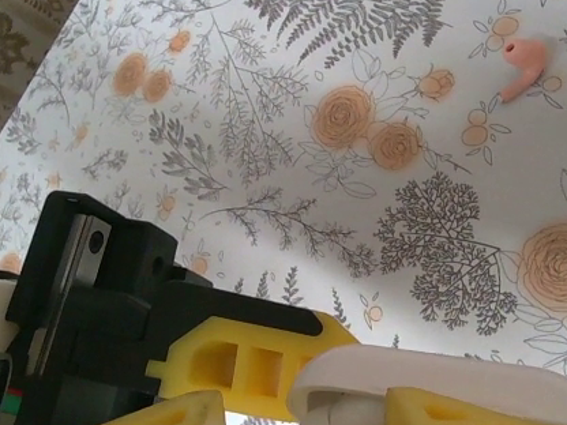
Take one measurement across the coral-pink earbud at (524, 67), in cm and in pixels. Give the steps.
Real span ~ 2.5 cm
Edges: (523, 93), (526, 38)
Span in the image = sqrt((526 - 523)**2 + (93 - 38)**2) = 55 px
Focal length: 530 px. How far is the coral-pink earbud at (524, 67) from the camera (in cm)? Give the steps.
Distance from the camera = focal length * real span / span in the image = 530 * 2.5 / 55 = 24.1 cm
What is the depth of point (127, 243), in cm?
15.4
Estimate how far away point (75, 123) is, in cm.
46.5
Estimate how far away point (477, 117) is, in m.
0.269
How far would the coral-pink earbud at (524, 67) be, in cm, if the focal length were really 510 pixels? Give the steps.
Distance from the camera = focal length * real span / span in the image = 510 * 2.5 / 55 = 23.2 cm
